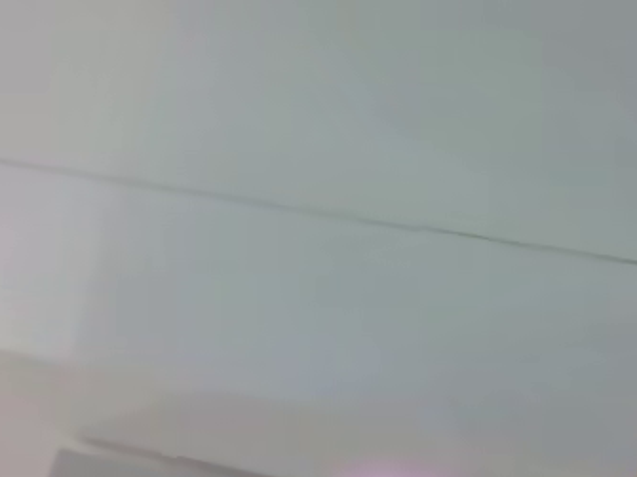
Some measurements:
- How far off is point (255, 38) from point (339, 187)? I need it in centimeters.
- 11.8cm or so.
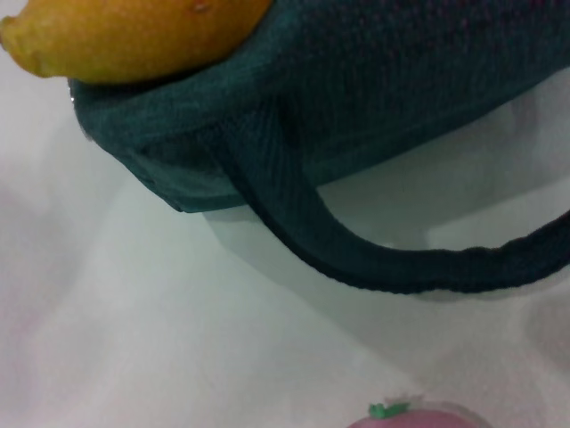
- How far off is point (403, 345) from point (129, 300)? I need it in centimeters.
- 14.1cm or so.
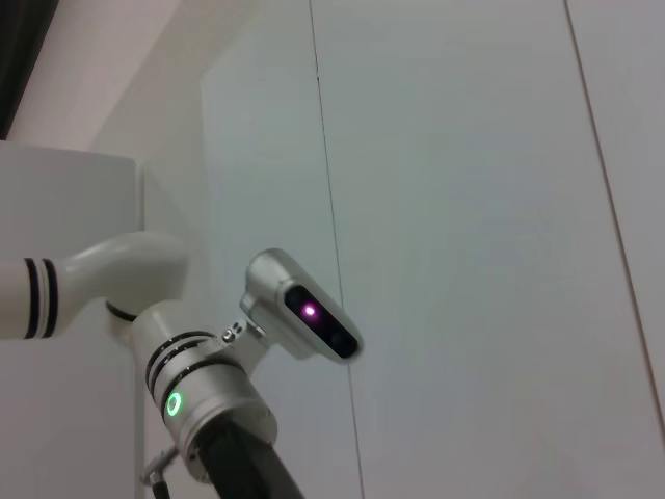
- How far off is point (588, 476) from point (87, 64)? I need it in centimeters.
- 136.4cm or so.
